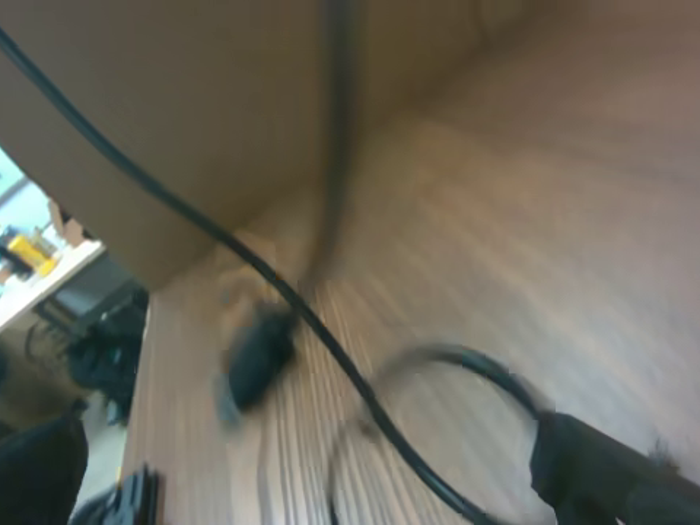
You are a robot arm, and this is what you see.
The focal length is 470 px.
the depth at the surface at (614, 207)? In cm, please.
36.5 centimetres.

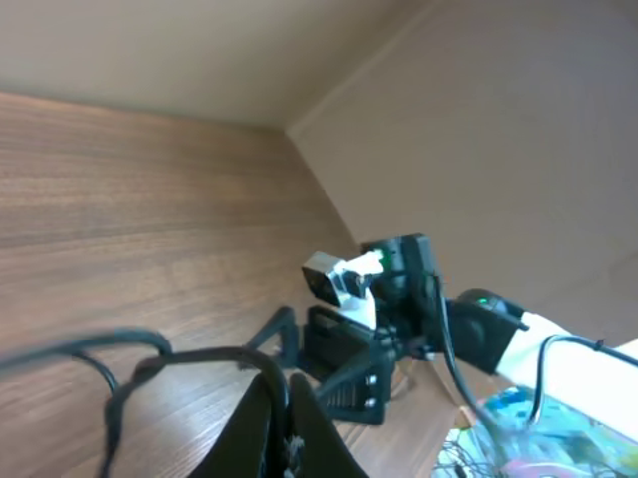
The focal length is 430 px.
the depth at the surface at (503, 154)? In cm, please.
91.3 centimetres.

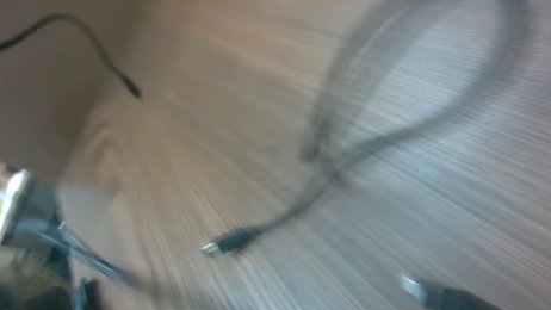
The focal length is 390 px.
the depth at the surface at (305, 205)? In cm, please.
27.7 centimetres.

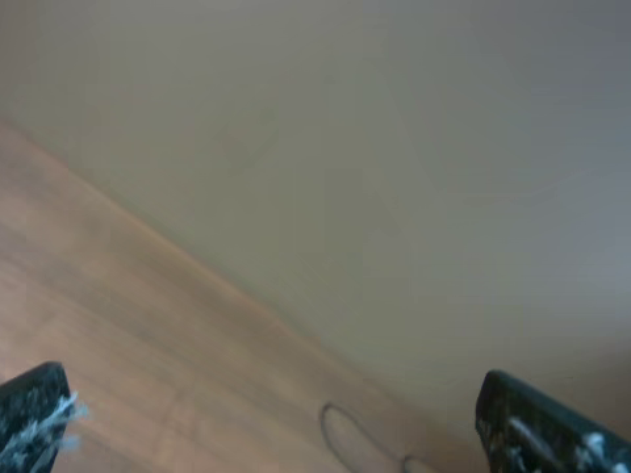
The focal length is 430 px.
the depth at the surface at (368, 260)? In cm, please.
74.8 centimetres.

